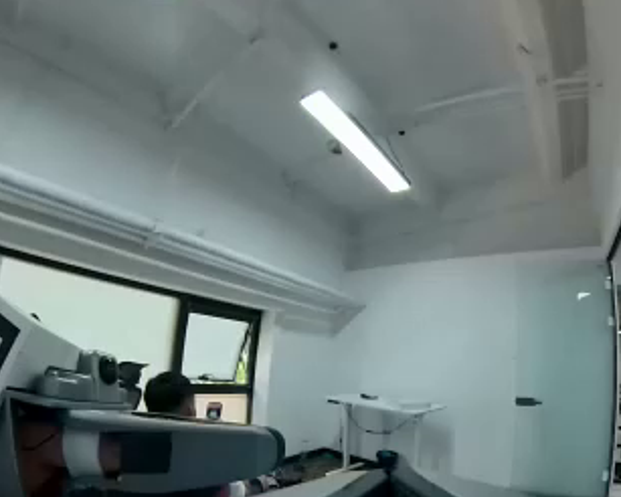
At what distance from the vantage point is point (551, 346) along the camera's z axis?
199.5 cm

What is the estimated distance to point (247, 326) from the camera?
11.307ft

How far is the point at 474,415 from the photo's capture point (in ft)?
7.588

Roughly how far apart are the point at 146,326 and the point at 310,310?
1818 mm

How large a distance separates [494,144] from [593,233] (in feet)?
4.361

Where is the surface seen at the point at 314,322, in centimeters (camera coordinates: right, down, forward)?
(3.2, 89.9, 373.2)

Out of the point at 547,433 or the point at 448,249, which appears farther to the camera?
the point at 448,249

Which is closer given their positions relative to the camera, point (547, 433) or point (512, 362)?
point (547, 433)

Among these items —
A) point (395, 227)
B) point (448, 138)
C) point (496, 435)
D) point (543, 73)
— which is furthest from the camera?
point (395, 227)

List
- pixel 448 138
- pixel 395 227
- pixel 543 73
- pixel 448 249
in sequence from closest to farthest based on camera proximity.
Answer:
1. pixel 543 73
2. pixel 448 138
3. pixel 448 249
4. pixel 395 227

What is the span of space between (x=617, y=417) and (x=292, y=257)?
3.603 metres

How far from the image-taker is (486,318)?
101.94 inches

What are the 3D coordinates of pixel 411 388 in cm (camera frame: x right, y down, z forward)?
(103.8, 148.5, 288.4)

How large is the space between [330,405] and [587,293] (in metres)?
3.199

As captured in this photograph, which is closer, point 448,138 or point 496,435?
point 496,435

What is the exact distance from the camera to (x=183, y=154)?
2765 mm

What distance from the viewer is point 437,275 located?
315.9cm

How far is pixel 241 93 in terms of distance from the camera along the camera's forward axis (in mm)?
2627

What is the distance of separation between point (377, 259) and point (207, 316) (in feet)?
6.962

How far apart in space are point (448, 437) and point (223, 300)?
2.648m

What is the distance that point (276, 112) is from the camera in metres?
2.781

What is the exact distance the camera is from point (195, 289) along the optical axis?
2.864 meters

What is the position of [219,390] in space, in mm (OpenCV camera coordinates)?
(-1002, 1429, 3009)
